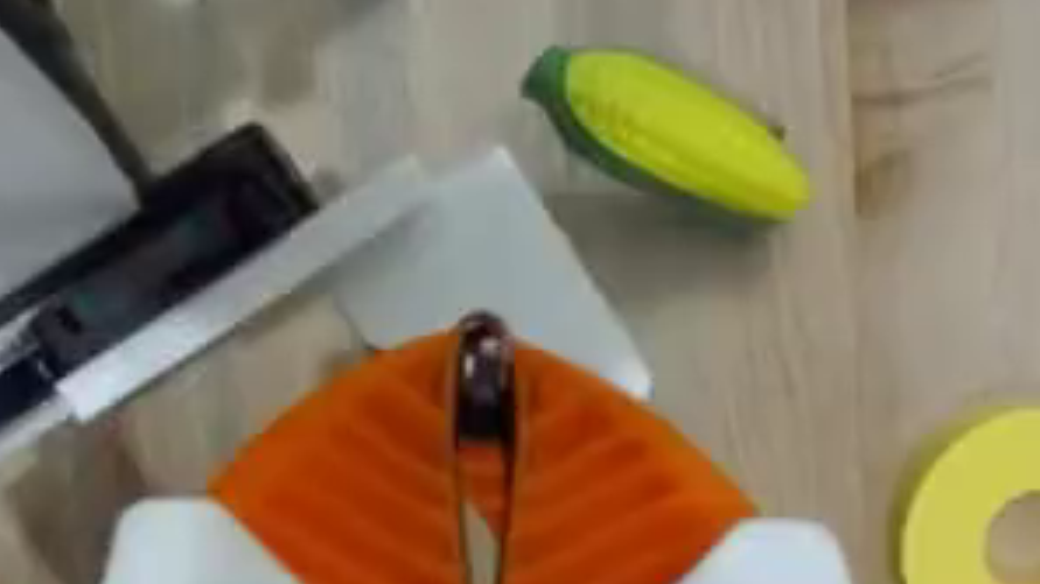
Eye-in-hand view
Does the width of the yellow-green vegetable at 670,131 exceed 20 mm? yes
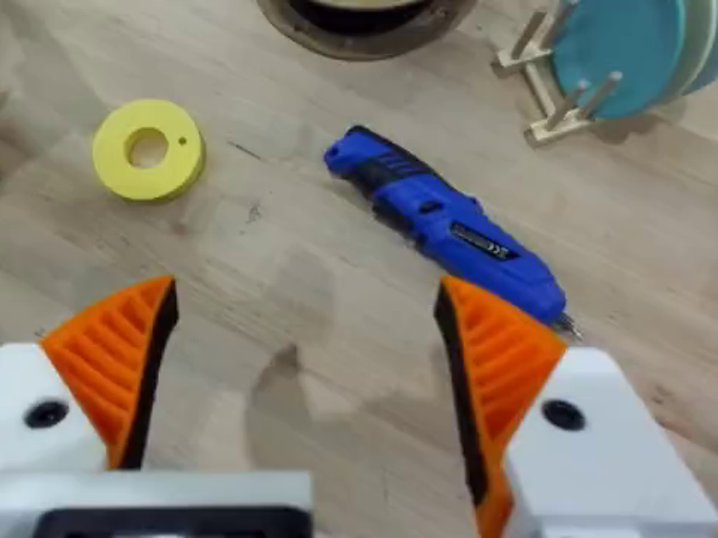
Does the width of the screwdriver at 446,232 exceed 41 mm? yes
